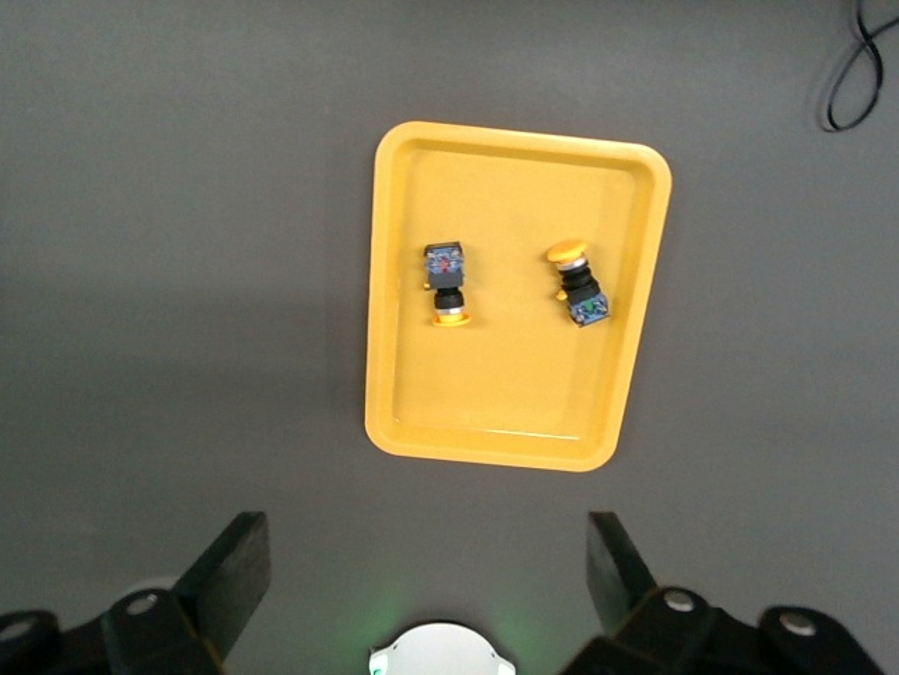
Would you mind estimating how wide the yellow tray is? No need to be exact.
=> 26 cm
